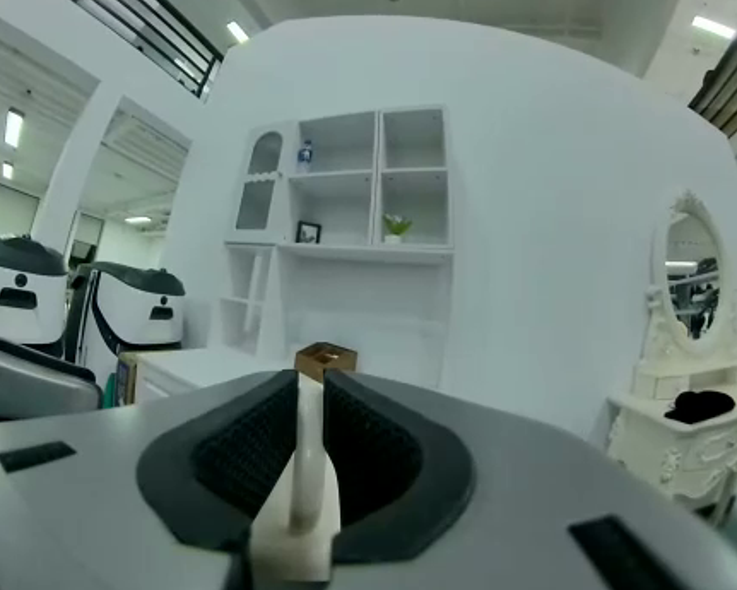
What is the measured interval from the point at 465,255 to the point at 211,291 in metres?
1.435

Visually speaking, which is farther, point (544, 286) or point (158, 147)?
point (158, 147)

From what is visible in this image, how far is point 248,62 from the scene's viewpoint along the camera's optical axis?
1.604 metres

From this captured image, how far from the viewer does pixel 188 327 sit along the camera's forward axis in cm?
144.6

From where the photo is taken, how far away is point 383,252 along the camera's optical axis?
0.956 metres

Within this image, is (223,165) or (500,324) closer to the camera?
(500,324)

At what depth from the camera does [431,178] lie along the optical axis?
0.970m

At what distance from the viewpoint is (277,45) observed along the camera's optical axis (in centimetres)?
153.0

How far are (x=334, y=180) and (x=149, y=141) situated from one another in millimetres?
2462

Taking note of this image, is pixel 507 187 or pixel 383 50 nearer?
pixel 507 187

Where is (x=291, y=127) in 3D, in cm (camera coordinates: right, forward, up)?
(-34.5, 102.8, 79.8)

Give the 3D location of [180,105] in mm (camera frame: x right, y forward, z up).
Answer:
(-1592, 1468, 1622)

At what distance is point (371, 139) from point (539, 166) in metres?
0.802

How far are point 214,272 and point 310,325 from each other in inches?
29.90

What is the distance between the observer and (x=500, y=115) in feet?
3.511

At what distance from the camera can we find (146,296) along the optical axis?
41.15 inches

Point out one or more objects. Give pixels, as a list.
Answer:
- thin cream strip (306,466)

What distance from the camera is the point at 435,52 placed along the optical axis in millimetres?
1174
